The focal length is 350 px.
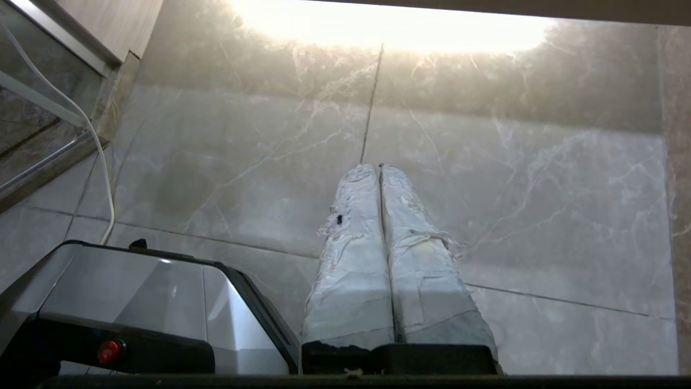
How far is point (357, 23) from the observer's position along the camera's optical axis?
2.688 feet

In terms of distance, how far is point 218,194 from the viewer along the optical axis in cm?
73.1

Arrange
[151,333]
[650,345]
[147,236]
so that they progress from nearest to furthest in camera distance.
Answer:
[151,333] < [650,345] < [147,236]

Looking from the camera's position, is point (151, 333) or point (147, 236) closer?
point (151, 333)

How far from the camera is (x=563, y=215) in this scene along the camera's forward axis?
647 mm

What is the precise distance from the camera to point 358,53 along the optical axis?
2.608 feet

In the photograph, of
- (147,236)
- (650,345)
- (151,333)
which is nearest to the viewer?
(151,333)

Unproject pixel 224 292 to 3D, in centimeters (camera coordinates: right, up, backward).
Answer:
(-14.6, -11.9, -42.8)

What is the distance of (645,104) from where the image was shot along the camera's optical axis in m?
0.69

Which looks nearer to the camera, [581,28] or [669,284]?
[669,284]

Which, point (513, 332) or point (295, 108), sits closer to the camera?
point (513, 332)

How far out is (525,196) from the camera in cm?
66.4

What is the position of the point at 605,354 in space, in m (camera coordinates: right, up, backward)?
(0.431, -0.265, -0.578)

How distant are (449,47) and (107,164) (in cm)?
79.6

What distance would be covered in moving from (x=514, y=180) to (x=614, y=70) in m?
0.33

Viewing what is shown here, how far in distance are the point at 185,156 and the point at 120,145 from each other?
160mm

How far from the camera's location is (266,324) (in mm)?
437

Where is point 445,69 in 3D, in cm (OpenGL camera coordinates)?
(21.5, 26.8, -76.1)

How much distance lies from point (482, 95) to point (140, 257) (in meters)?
0.68

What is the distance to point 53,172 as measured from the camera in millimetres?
769

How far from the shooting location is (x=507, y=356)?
1.945 ft

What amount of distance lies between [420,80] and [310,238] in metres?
0.41

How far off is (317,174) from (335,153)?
5.7 centimetres
